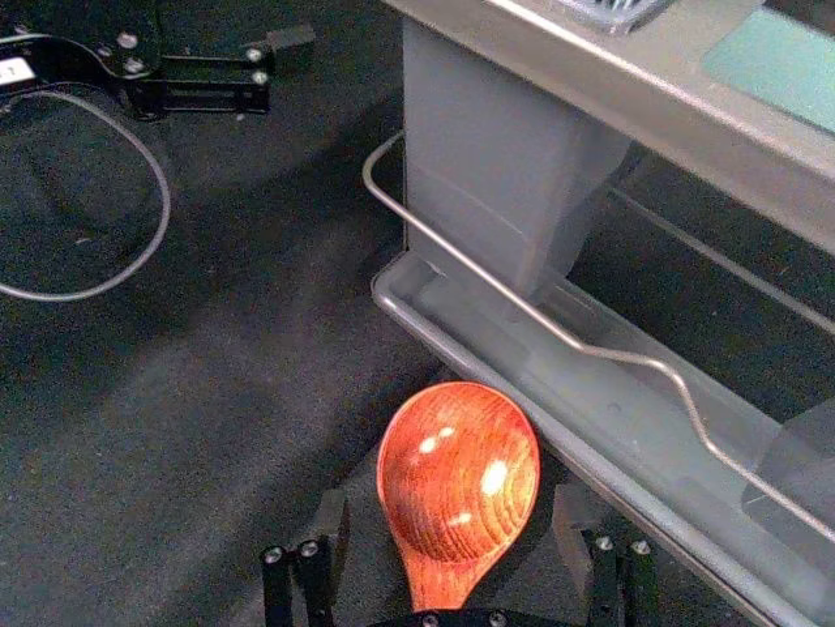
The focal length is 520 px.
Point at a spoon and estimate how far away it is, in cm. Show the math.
Position in the image: (459, 451)
Edges: (432, 387), (489, 569)
Apparent size = √((489 − 432)² + (569 − 387)²) = 191 px
Physical size ≈ 6.8 cm
Depth = focal length × physical size ÷ apparent size = 520 × 6.8 ÷ 191 = 18.5 cm
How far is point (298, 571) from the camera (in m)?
0.130
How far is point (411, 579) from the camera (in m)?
0.182
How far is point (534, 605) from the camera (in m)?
0.193
